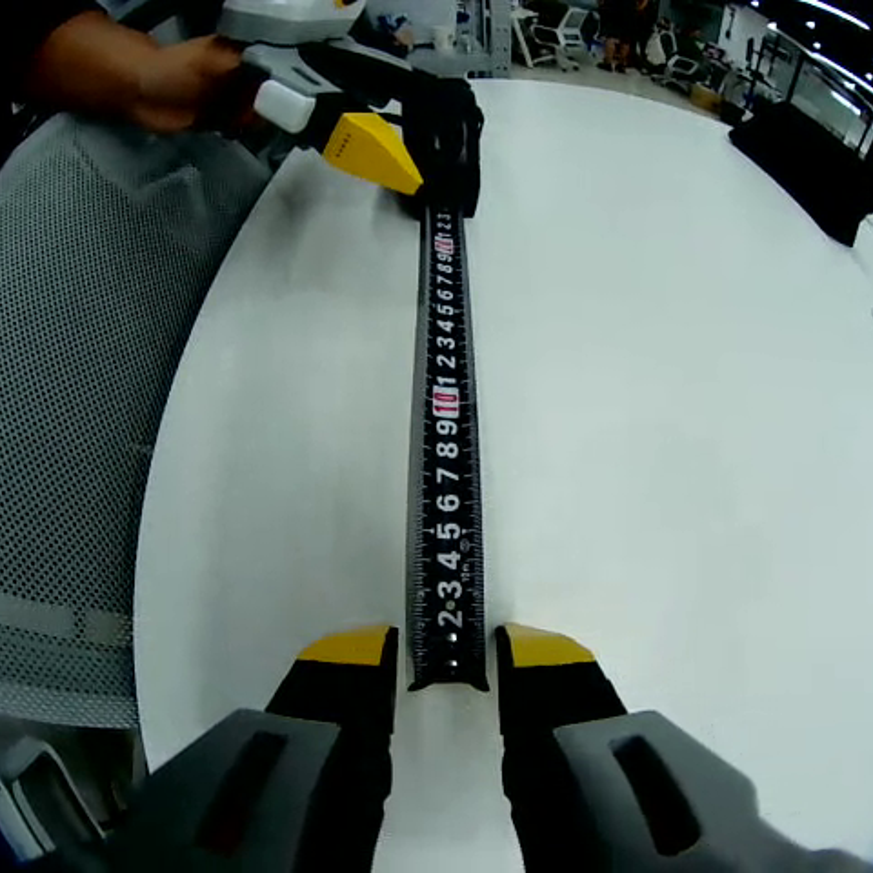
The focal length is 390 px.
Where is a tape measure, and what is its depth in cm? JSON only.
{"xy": [446, 544], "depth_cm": 12.5}
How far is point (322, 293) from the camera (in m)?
0.193
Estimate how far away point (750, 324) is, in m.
0.166
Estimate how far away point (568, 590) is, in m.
0.128
